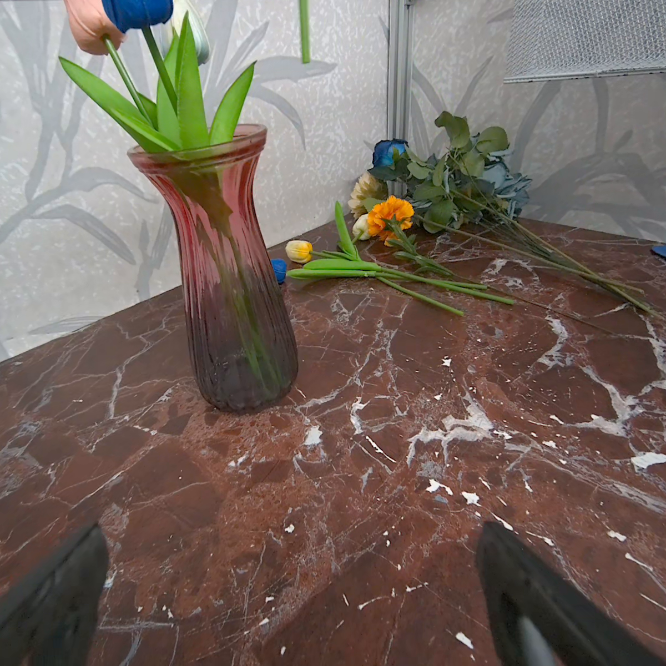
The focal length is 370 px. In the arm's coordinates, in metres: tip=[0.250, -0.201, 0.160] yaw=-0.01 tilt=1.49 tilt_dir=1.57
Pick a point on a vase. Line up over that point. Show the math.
Vase: pixel (239, 329)
Where the gripper would land: below the image
Gap right in the image ≈ -0.048 m
Gap up in the image ≈ 0.216 m
Image right, in the arm's axes = (cos(yaw), sin(yaw)) = (cos(-0.01), sin(-0.01)) = (1.000, -0.010)
Image up, in the arm's axes = (-sin(yaw), cos(yaw)) = (0.010, 1.000)
Move = gap right × image right + gap up × image up = -0.048 × (1.000, -0.010) + 0.216 × (0.010, 1.000) = (-0.046, 0.216) m
New position = tip + move = (0.250, -0.201) + (-0.046, 0.216) = (0.204, 0.015) m
Length of the move = √((-0.046)² + 0.216²) = 0.221 m
Already lined up (within 0.02 m)? 0.221 ≥ 0.02, so no
